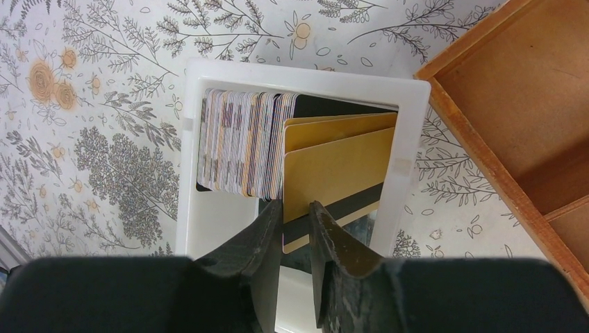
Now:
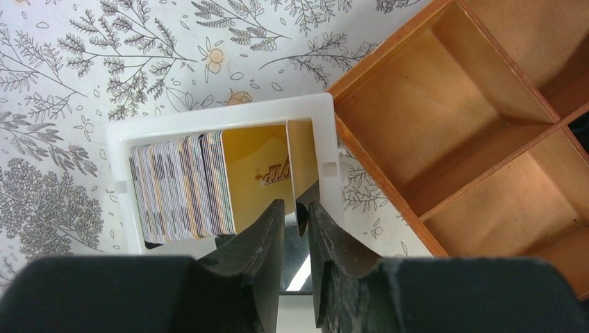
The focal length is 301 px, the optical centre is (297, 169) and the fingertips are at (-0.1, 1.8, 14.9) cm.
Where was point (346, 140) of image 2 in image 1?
[452, 118]
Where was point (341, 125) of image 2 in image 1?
[447, 100]
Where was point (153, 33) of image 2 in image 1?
[241, 10]
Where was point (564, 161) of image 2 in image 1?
out of view
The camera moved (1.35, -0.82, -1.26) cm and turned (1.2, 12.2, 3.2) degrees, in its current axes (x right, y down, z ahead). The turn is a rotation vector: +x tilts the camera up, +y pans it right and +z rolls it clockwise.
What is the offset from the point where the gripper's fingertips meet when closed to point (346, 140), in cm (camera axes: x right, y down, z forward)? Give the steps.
Same point in image 1: (452, 118)
Lens distortion: small
Without the rotation = (452, 118) rotated by (-1.2, -12.2, -3.2) degrees = (375, 122)
Disparity in x = 375 - 346 = 29 px
Pixels from centre = 375 - 297 = 78 px
Depth = (focal length · move right - pixels from centre · move ahead) / disparity = (301 · 1.35 - 78 · (-1.26)) / 29 = (406.35 - (-98.28)) / 29 = 504.63 / 29 = 17.4 cm
Right of the camera = (x - centre x) · depth / focal length = (346 - 297) · 17.4 / 301 = 2.8 cm
Down from the camera = (y - centre y) · depth / focal length = (140 - 169) · 17.4 / 301 = -1.7 cm
From the fingertips = (right, down, depth) - fingertips = (2.8, -1.7, 17.4) - (-0.1, 1.8, 14.9) = (2.9, -3.5, 2.5) cm
Would closing now pinch that exact spot? no
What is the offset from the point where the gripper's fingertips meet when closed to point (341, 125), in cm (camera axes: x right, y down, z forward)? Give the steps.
Same point in image 1: (447, 100)
Lens distortion: small
Without the rotation = (447, 100) rotated by (-1.2, -12.2, -3.2) degrees = (370, 106)
Disparity in x = 370 - 341 = 29 px
Pixels from centre = 370 - 297 = 73 px
Depth = (focal length · move right - pixels from centre · move ahead) / disparity = (301 · 1.35 - 73 · (-1.26)) / 29 = (406.35 - (-91.98)) / 29 = 498.33 / 29 = 17.2 cm
Right of the camera = (x - centre x) · depth / focal length = (341 - 297) · 17.2 / 301 = 2.5 cm
Down from the camera = (y - centre y) · depth / focal length = (125 - 169) · 17.2 / 301 = -2.5 cm
From the fingertips = (right, down, depth) - fingertips = (2.5, -2.5, 17.2) - (-0.1, 1.8, 14.9) = (2.6, -4.3, 2.3) cm
Would closing now pinch that exact spot? no
